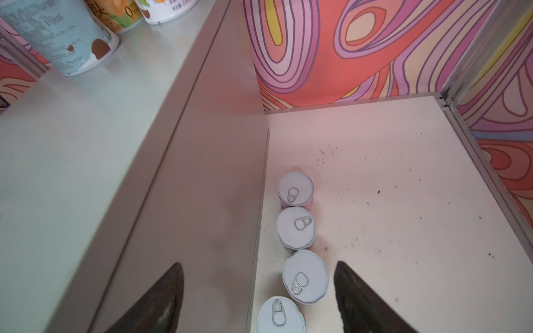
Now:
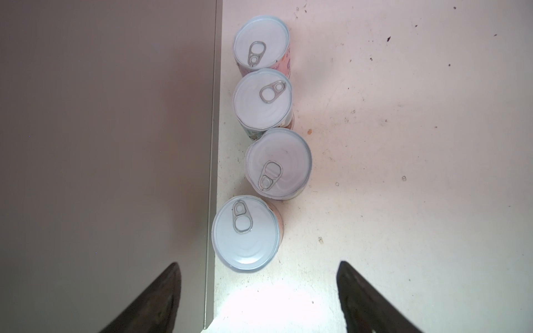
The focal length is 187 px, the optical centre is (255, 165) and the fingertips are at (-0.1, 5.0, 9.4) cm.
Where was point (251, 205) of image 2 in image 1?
[285, 306]
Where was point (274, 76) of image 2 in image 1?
[303, 212]
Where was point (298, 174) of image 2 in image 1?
[318, 286]
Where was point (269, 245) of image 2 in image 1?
out of view
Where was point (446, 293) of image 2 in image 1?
out of view
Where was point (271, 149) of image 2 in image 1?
[300, 264]
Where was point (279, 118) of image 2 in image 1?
[307, 242]
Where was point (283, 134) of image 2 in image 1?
[309, 255]
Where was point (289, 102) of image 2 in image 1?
[313, 232]
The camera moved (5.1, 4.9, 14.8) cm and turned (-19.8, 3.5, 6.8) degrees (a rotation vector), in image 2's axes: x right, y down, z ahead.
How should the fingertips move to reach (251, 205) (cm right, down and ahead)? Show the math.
In image 1: (285, 306)
Lens distortion: small
With the camera's turn undone = (285, 306) rotated by (19.8, -3.5, -6.8) degrees = (280, 219)
Disparity in x = 280 - 251 = 29 px
Pixels from centre = 280 - 255 = 25 px
Depth = (focal length * move right - pixels from centre * move ahead) / disparity = (187 * 5.1 - 25 * 14.8) / 29 = (953.7 - 370) / 29 = 583.7 / 29 = 20.1 cm
Right of the camera: about -0.5 cm
Down from the camera: about 4.0 cm
Offset = (right, down, depth) - fingertips = (-0.5, 4.0, 20.1) - (-0.1, 5.0, 9.4) = (-0.4, -1.0, 10.7) cm
Between the fingers? no
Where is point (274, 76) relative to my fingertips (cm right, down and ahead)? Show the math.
In image 1: (303, 212)
Lens distortion: small, but non-square pixels can throw off triangulation
Depth by eye: about 22.7 cm
Right of the camera: about 2.2 cm
Down from the camera: about -10.2 cm
Offset = (right, down, depth) - fingertips = (2.2, -10.2, 22.7) - (-0.1, 5.0, 9.4) = (2.3, -15.2, 13.3) cm
Between the fingers? no
